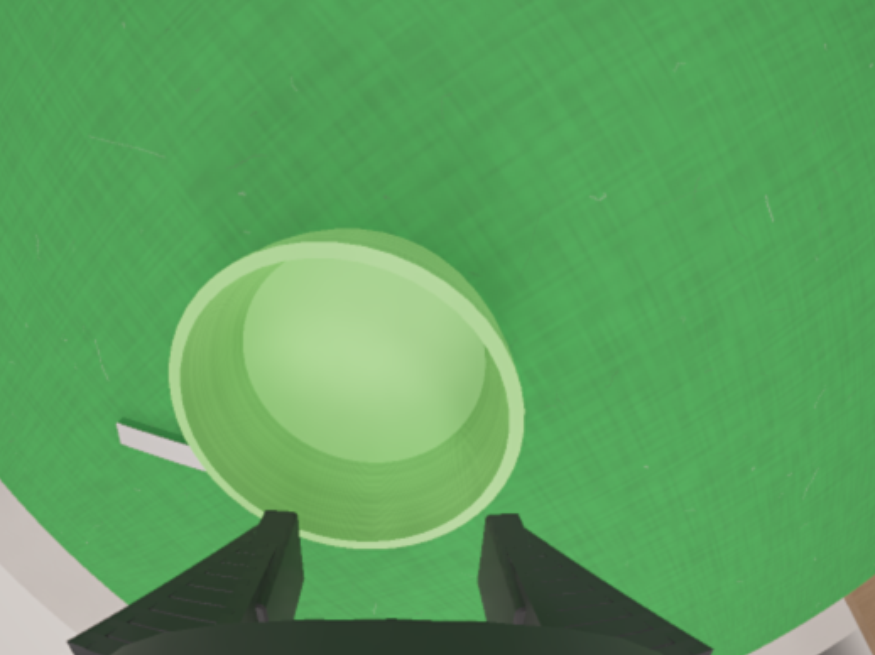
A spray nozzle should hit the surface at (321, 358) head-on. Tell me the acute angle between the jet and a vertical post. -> 0°
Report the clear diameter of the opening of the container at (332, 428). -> 10.5 cm
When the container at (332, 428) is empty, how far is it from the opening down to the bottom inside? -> 4.1 cm
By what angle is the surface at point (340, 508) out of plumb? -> 5°
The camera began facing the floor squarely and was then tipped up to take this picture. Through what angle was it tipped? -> 23°
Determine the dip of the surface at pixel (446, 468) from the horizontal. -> 81°
